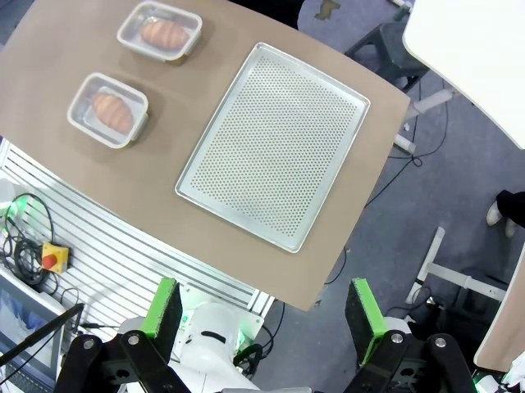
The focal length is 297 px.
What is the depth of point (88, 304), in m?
0.760
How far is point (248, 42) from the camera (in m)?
0.643
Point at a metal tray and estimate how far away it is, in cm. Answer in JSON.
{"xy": [275, 147], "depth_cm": 65.0}
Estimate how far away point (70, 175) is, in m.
0.620
